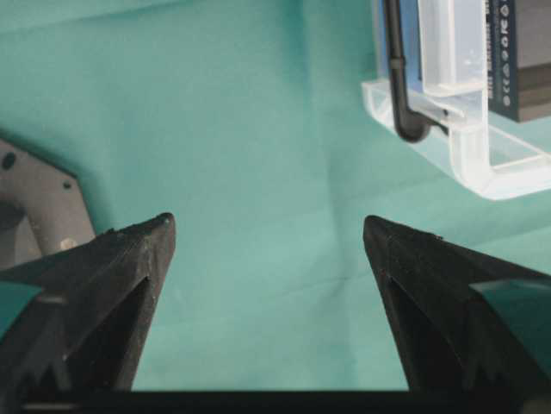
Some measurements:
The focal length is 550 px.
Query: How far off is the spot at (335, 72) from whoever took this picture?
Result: Its depth is about 16.5 inches.
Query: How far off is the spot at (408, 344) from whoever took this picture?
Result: Its depth is about 5.2 inches.
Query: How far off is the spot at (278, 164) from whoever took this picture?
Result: Its depth is about 17.2 inches.
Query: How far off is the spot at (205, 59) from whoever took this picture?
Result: Its depth is about 15.7 inches.
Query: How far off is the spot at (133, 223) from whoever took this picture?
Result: Its depth is about 17.1 inches.
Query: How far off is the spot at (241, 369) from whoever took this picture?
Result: Its depth is about 19.9 inches.
